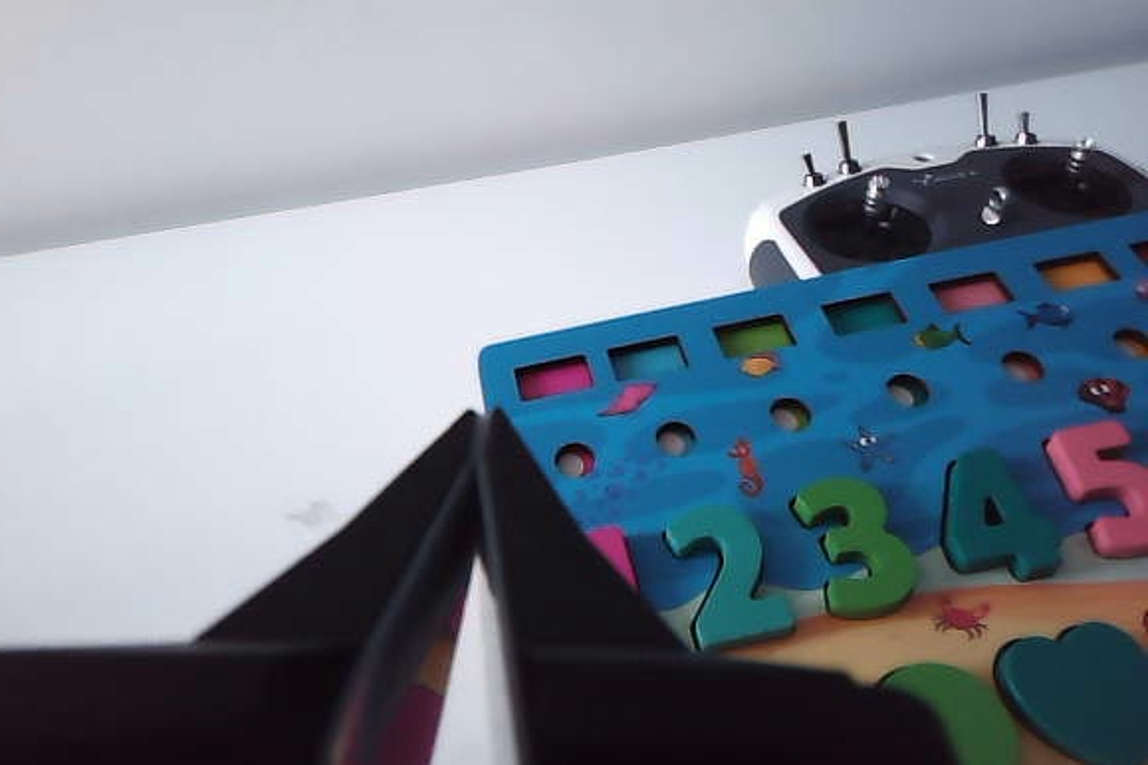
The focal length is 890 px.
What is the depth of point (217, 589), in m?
0.324
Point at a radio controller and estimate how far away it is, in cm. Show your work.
Position in the image: (950, 207)
Opposite edges: (754, 214), (1094, 146)
Apparent span = sqrt((1094 - 754)^2 + (214 - 146)^2) = 347 px
Real span: about 15.5 cm
Depth = focal length * real span / apparent span = 890 * 15.5 / 347 = 39.8 cm
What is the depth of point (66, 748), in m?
0.057
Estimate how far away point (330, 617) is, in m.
0.085
